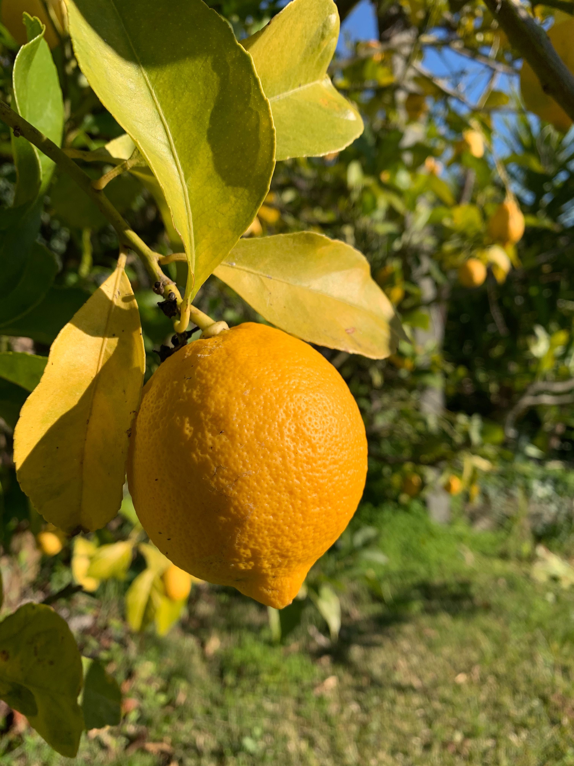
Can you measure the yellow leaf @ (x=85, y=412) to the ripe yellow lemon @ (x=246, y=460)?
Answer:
about 5 cm
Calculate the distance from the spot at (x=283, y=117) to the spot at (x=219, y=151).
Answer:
about 5 cm
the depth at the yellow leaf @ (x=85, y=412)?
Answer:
about 21 cm
